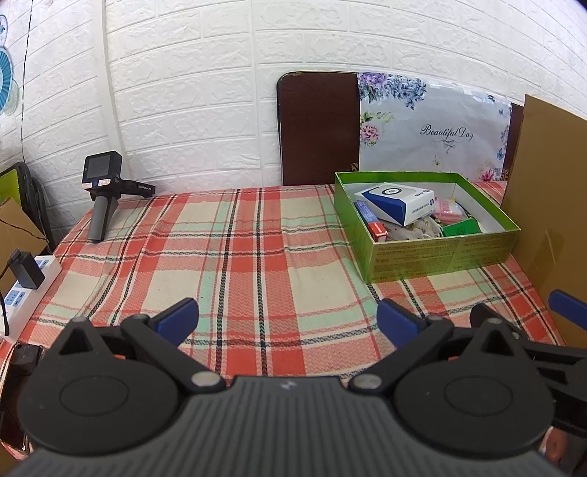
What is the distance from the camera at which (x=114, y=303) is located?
31.8 centimetres

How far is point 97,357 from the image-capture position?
5.8cm

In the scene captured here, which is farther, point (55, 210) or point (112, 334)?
point (55, 210)

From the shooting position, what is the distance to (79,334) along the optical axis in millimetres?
72

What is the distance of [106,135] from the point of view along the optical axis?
0.501 meters

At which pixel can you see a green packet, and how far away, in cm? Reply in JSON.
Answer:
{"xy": [460, 228], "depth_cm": 35.9}

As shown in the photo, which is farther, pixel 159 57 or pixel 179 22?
pixel 159 57

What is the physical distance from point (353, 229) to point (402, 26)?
46.9cm

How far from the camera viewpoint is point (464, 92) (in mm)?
483

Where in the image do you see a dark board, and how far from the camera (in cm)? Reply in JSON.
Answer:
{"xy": [319, 128], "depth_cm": 53.3}

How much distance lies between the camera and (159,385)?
0.176 feet

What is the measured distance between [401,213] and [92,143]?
66.6 cm

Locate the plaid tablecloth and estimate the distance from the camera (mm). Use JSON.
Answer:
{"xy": [239, 264], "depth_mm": 384}

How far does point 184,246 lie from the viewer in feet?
1.372

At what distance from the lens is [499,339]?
0.067 m

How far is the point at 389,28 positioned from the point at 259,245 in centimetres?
52.1

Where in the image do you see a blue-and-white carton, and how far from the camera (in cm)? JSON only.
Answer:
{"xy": [396, 202], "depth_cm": 35.9}

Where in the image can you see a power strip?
(26, 290)

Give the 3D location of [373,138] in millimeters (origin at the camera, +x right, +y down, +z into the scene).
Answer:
(185, -212, 542)

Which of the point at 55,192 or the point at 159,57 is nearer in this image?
the point at 159,57

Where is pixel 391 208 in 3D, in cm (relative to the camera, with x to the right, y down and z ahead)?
(14.7, -4.2, 36.7)

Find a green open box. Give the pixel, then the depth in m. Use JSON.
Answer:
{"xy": [440, 253], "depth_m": 0.323}

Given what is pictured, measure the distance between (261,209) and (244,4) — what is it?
1.379 feet
